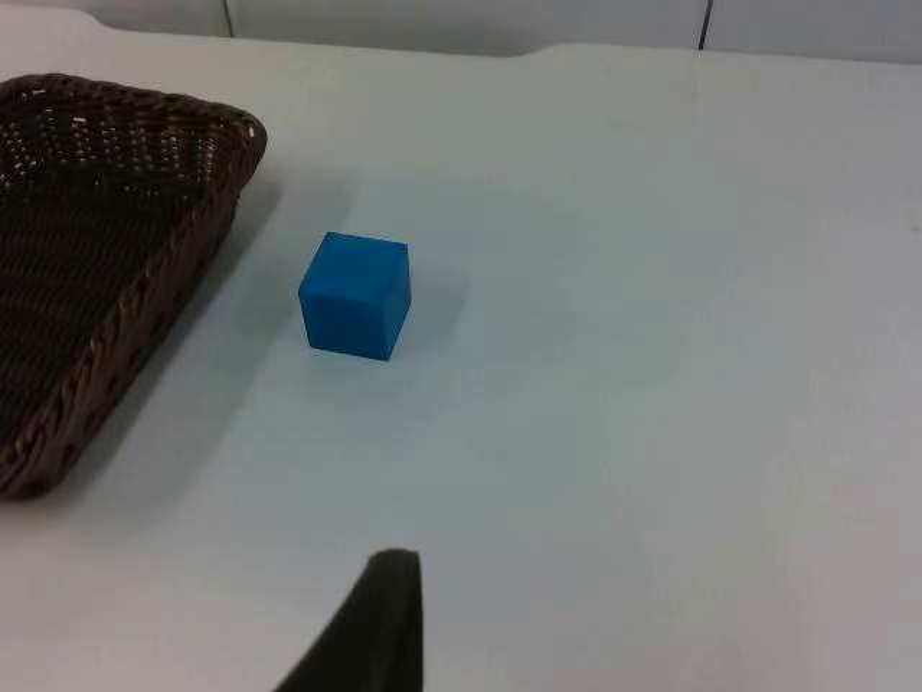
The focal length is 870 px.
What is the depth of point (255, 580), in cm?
42.0
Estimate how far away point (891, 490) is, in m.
0.447
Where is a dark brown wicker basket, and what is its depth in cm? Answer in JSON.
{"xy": [123, 179], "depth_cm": 59.6}
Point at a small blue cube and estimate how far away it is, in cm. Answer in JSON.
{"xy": [353, 294], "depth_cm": 47.7}
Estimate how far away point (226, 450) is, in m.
0.469
